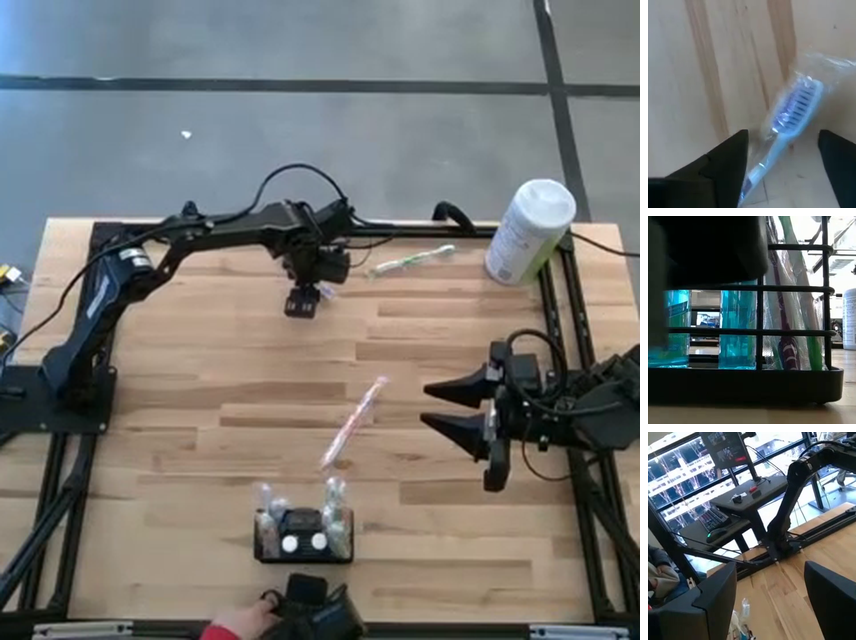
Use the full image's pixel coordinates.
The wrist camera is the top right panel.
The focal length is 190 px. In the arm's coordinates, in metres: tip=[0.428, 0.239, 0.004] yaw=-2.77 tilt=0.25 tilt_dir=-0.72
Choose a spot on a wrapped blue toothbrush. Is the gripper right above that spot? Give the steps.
Wrapped blue toothbrush: pixel (788, 127)
Where the gripper would land: (788, 142)
Offset right in the picture ≈ 0.001 m
Offset up in the picture ≈ 0.014 m
Picture right, in the arm's axes = (cos(yaw), sin(yaw)) = (cos(-2.77), sin(-2.77)) = (-0.932, -0.363)
Picture up, in the arm's axes = (-sin(yaw), cos(yaw)) = (0.363, -0.932)
Move = offset right × picture right + offset up × picture up = 0.001 × (-0.932, -0.363) + 0.014 × (0.363, -0.932) = (0.004, -0.013) m
Target = tip + move = (0.428, 0.239) + (0.004, -0.013) = (0.432, 0.226) m
Length of the move = √(0.004² + (-0.013)²) = 0.014 m
Lined up (within 0.02 m)? 0.014 < 0.02, so yes
